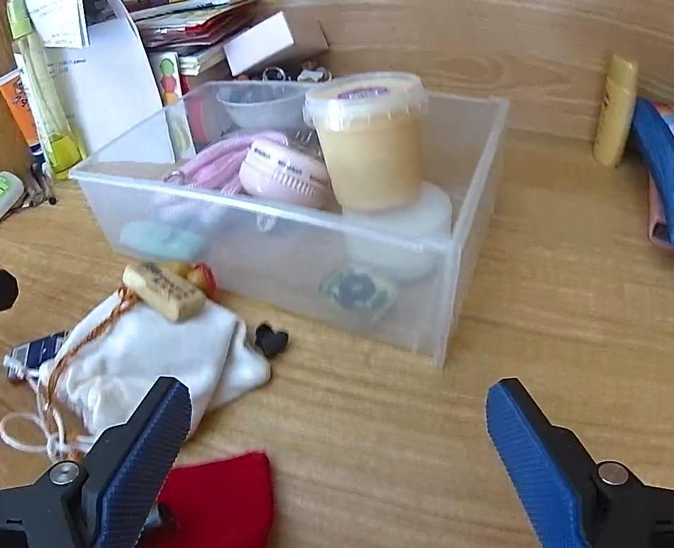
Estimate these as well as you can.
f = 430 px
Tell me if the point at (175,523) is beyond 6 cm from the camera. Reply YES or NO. YES.
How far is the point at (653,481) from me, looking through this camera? 14.1 cm.
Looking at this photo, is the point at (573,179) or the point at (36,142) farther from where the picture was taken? The point at (36,142).
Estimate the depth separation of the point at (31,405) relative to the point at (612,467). 13.1 cm.
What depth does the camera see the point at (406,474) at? 16.7 cm.
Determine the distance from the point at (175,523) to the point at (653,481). 20.9 cm.
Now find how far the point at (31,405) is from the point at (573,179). 42.4 cm.
